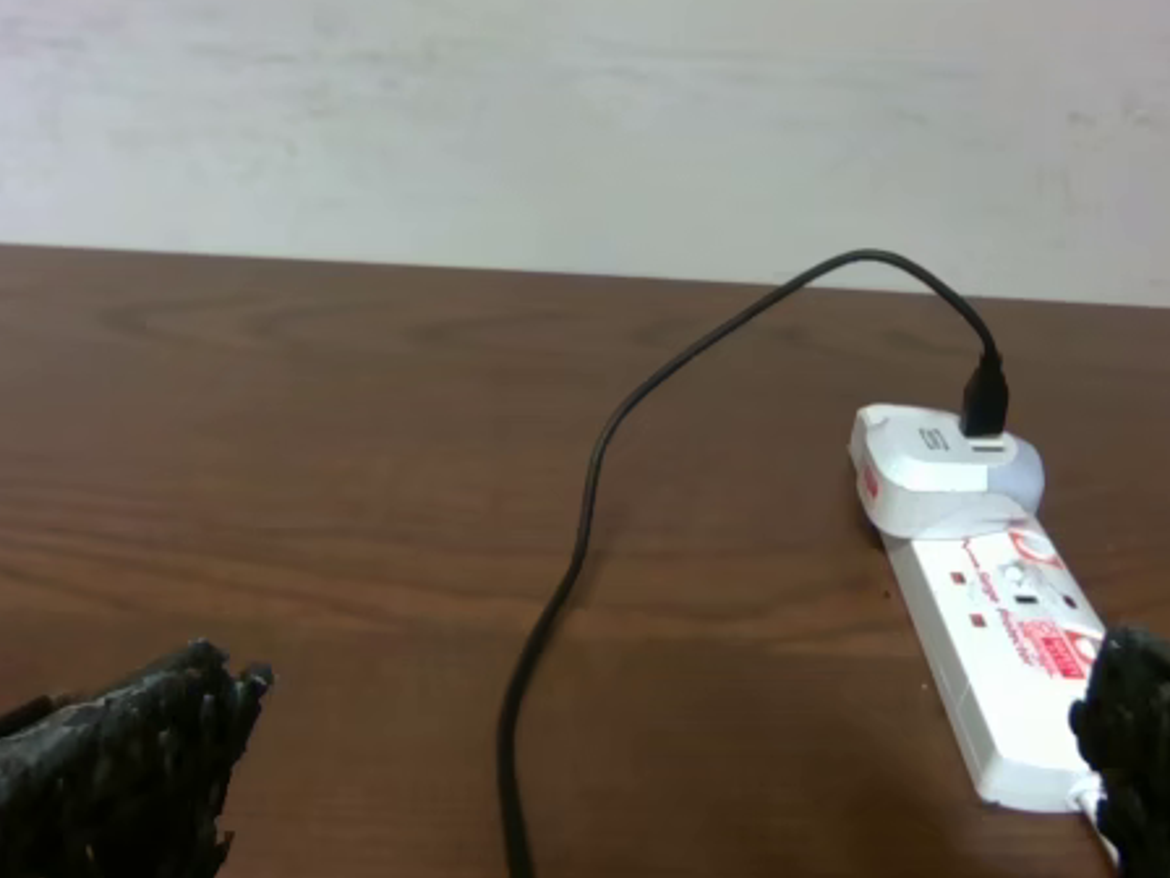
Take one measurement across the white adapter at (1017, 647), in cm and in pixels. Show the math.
True size ≈ 15.7 cm
Edges: (921, 407), (1080, 805)
Size in the image = √((1080 - 921)² + (805 - 407)²) = 429 px
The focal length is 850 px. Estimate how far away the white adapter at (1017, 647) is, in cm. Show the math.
Depth = focal length · true size / size in the image = 850 · 15.7 / 429 = 31.1 cm
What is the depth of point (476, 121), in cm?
56.4
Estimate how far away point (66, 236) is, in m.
0.61
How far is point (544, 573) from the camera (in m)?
0.35
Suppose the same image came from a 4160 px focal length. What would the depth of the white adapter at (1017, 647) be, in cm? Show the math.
Depth = focal length · true size / size in the image = 4160 · 15.7 / 429 = 152.2 cm
